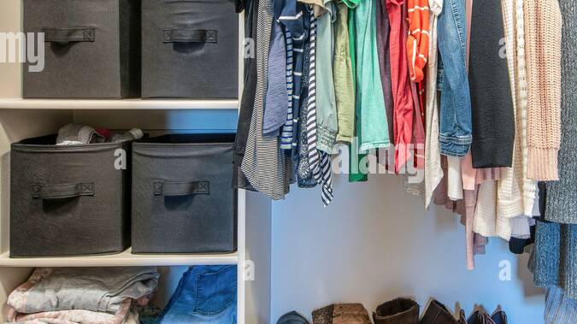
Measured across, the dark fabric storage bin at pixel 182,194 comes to 0.8 feet.
